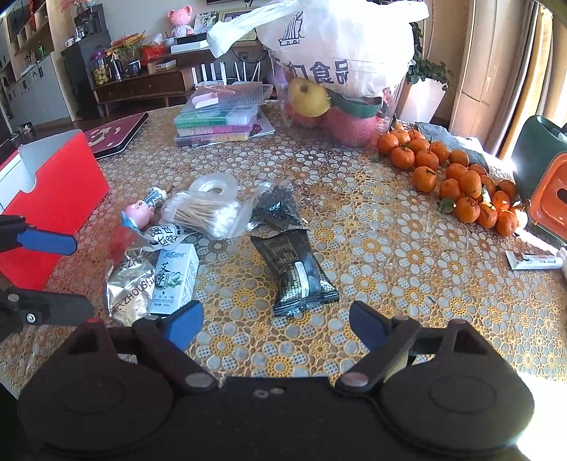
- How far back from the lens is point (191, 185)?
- Approximately 0.310 meters.
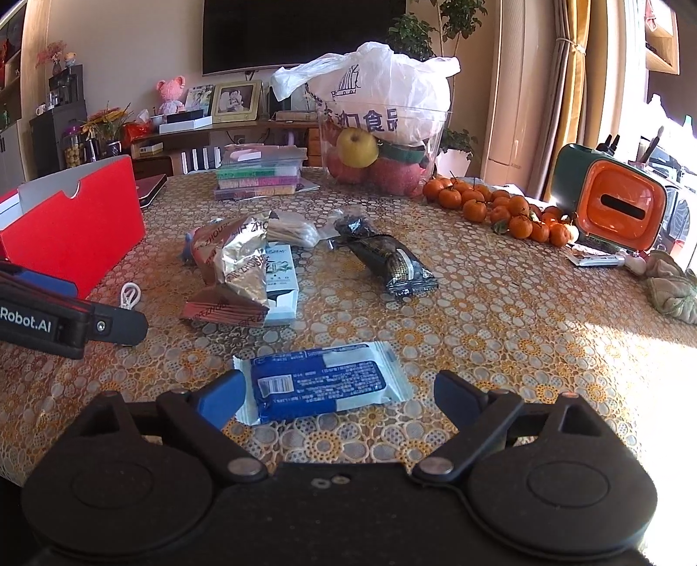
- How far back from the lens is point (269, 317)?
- Approximately 0.204 meters.
